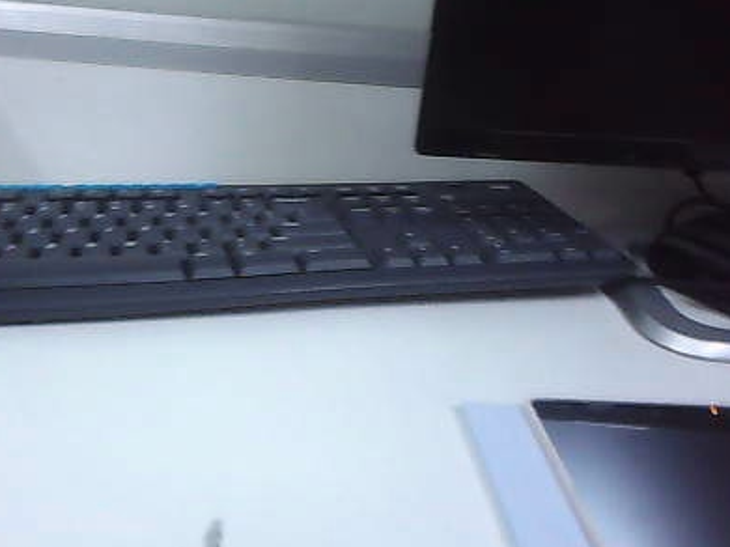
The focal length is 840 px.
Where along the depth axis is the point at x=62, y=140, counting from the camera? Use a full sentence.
The point at x=62, y=140 appears at a camera distance of 58.0 centimeters.
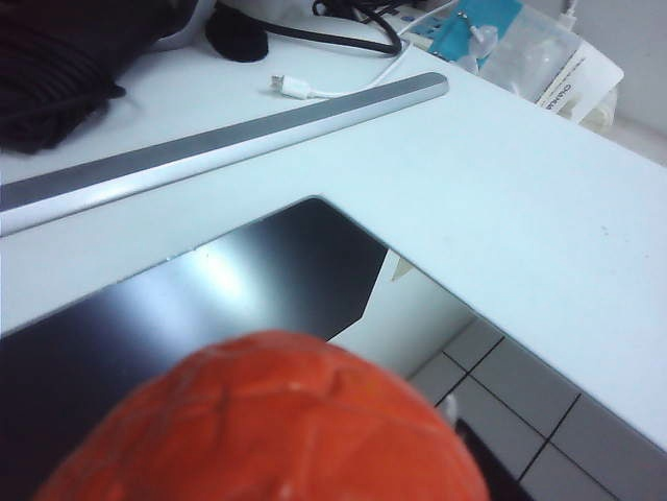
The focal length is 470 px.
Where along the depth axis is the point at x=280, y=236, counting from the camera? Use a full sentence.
The point at x=280, y=236 appears at a camera distance of 19.7 centimeters.
